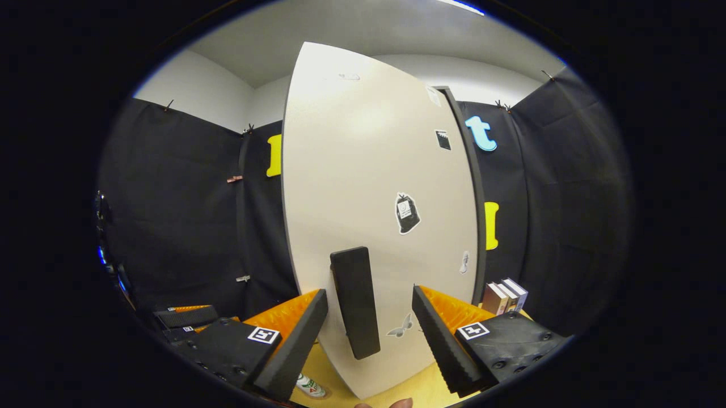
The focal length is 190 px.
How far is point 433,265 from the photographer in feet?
0.741

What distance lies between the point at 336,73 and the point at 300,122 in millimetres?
108

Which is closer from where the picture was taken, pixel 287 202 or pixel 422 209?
pixel 287 202

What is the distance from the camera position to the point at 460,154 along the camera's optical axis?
30.2cm

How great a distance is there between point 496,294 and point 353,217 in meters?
0.617

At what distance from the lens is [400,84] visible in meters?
0.230

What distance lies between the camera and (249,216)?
2.900 feet

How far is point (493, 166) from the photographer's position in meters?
0.745

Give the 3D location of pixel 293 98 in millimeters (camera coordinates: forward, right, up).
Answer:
(135, -67, 119)

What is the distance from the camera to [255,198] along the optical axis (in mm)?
911

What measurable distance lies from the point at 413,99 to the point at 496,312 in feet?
2.357

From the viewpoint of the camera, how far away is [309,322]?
0.092 metres

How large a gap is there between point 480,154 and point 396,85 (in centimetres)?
77.6

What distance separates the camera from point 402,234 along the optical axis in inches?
7.73

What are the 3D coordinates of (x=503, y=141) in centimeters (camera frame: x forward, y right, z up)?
(72.5, 78.2, 42.0)

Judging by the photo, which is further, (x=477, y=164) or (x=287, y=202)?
(x=477, y=164)

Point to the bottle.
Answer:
(309, 386)

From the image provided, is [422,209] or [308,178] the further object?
[422,209]
